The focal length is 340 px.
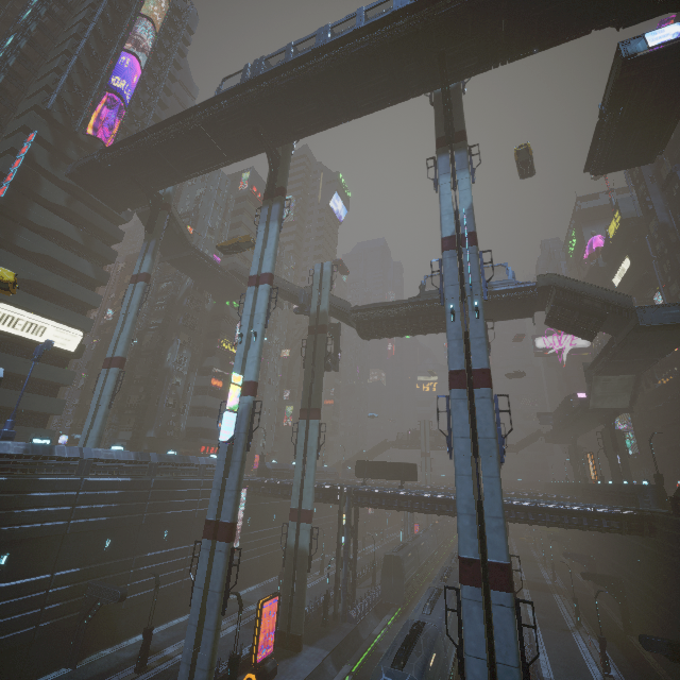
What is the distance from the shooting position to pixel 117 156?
3369cm

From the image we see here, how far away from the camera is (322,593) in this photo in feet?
132

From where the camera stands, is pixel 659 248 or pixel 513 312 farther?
pixel 659 248

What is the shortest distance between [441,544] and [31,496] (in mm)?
63528

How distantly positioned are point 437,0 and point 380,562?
63642 millimetres

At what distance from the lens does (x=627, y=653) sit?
30141 millimetres

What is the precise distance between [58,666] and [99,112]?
54710 mm

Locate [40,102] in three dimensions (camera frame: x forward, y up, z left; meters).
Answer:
(35.09, 24.51, 30.87)

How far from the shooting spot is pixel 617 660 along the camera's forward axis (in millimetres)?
28906

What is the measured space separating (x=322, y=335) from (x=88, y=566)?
2644 cm

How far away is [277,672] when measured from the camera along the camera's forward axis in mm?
24188

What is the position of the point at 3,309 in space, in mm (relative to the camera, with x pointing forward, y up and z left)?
(30266, 2696, 29935)

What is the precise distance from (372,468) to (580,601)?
31484 millimetres

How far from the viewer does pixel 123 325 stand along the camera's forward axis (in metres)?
33.2

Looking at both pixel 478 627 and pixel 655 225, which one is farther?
pixel 655 225

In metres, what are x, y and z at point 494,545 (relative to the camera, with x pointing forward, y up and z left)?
(15.48, -9.36, -7.04)

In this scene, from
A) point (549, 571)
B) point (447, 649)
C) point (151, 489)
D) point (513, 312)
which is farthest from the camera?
point (549, 571)

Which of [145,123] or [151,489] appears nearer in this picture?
[151,489]

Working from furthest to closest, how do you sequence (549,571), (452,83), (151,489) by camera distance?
(549,571) > (151,489) > (452,83)

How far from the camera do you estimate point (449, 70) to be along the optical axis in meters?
24.7

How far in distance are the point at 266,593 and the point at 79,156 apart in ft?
176

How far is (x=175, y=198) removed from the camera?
59500mm

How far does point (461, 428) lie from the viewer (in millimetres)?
17750
